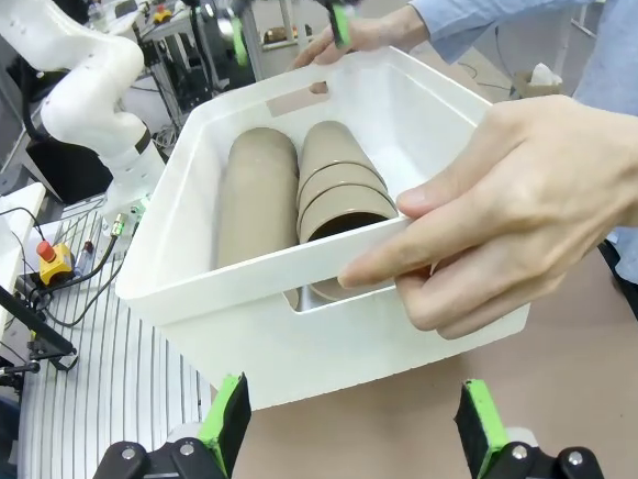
(1) What's the camera depth reading for the point at (x=26, y=425)? Round it. Tell me briefly.
Solution: Depth: 23 inches.
(2) Looking at this photo, what's the depth of the basket at (x=227, y=324)? Round it. Tell me briefly.
Solution: Somewhere near 8 inches.
(3) Please report the distance between the lens and the point at (x=602, y=131). Round it. Answer in a sentence.
Solution: The point at (x=602, y=131) sits about 5 inches away.
(4) What distance is the point at (x=620, y=234) from the camera at? Round it. Answer in a sentence.
Solution: It's roughly 18 inches from the lens.
